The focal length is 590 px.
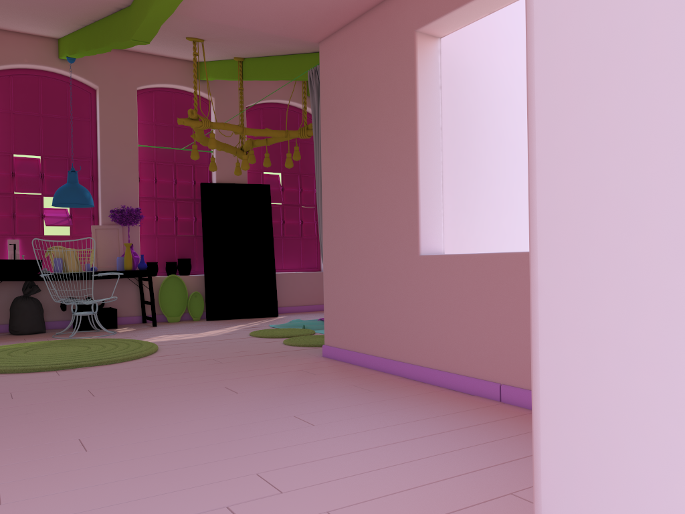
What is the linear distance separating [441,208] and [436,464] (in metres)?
2.31

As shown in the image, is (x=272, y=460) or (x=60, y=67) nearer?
(x=272, y=460)

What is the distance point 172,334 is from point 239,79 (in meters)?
3.48

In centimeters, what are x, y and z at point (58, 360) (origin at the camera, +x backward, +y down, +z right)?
(-527, 86, -252)

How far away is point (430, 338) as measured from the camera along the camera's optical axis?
14.0ft

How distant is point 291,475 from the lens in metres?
2.48

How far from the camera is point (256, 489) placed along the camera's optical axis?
2.33 m

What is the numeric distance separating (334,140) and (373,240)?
1.10m

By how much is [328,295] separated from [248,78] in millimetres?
3728

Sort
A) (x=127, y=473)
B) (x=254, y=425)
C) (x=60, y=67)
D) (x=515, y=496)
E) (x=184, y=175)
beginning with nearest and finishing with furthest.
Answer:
(x=515, y=496) < (x=127, y=473) < (x=254, y=425) < (x=60, y=67) < (x=184, y=175)

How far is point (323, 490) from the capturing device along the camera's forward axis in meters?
2.31

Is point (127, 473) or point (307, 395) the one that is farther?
point (307, 395)

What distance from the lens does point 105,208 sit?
878 centimetres

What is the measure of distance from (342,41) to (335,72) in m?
0.27

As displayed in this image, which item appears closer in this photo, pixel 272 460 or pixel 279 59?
pixel 272 460

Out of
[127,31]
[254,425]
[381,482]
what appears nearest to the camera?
[381,482]

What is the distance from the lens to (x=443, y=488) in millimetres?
2306

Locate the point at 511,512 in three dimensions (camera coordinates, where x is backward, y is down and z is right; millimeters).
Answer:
(-2078, 872, 592)

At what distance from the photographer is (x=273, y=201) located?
10351mm

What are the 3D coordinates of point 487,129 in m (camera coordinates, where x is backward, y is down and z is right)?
(-4.83, -1.09, 1.19)

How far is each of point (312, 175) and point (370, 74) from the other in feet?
20.0

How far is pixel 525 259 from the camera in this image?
351 centimetres

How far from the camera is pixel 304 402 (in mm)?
3766
